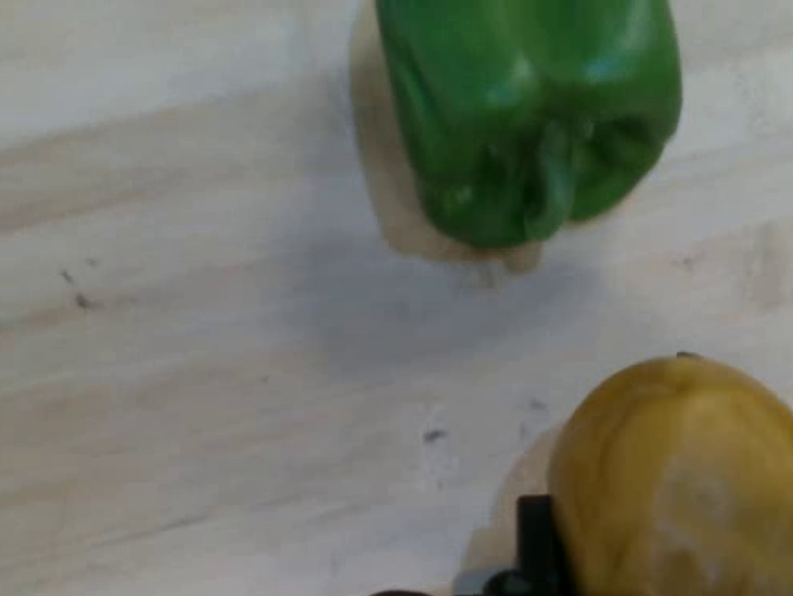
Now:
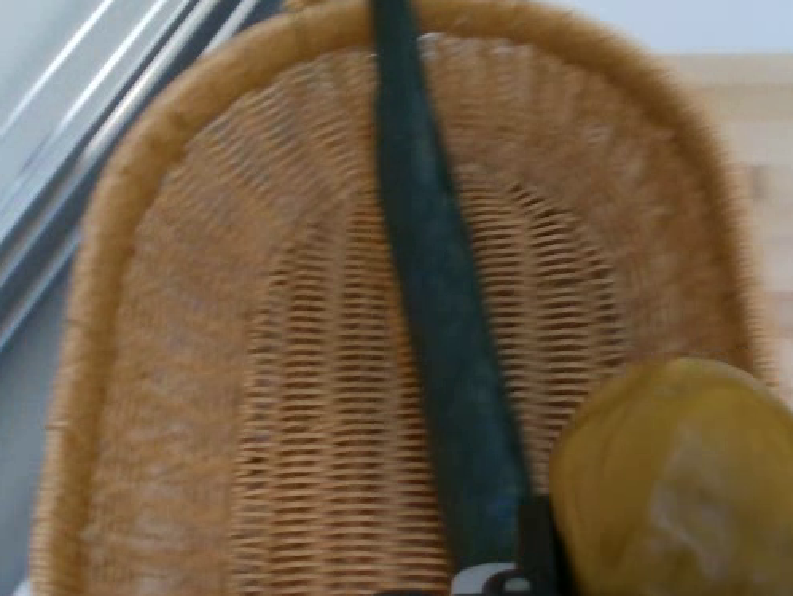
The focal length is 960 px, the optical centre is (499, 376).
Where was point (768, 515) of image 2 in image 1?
moved
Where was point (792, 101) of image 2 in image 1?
out of view
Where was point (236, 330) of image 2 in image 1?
out of view
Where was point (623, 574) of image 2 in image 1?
moved
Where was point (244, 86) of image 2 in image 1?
out of view
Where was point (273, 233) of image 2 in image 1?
out of view
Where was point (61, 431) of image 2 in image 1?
out of view
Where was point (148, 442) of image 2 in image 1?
out of view
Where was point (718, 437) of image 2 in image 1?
moved
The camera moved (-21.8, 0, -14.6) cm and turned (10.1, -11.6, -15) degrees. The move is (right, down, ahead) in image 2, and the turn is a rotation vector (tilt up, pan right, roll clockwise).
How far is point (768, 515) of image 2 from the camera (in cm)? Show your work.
Match in image 1: it moved, so can't triangulate
Depth by eye ≈ 14.5 cm
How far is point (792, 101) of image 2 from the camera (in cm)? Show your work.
Match in image 1: out of view, so can't triangulate
Depth by eye ≈ 47.9 cm
